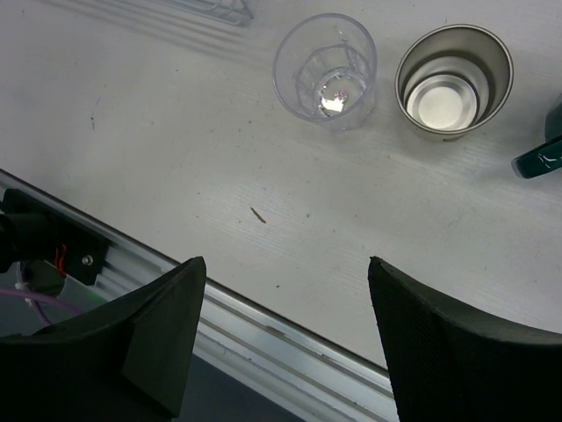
Along the gripper's pointing direction, the teal mug lies ahead of the fingertips by 8.2 centimeters.
Measured left/right from the fingertips, the teal mug sits 16.0 centimeters to the right.
